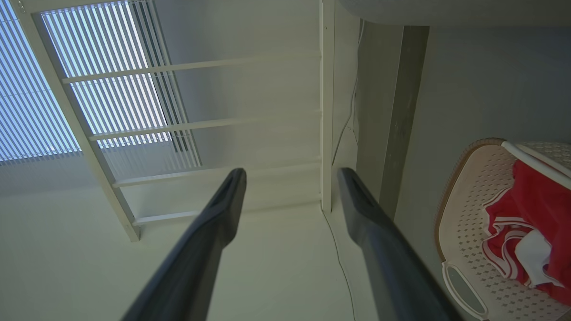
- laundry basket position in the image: (470, 224)
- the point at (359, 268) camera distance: 38.4 inches
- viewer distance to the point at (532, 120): 14.7 inches
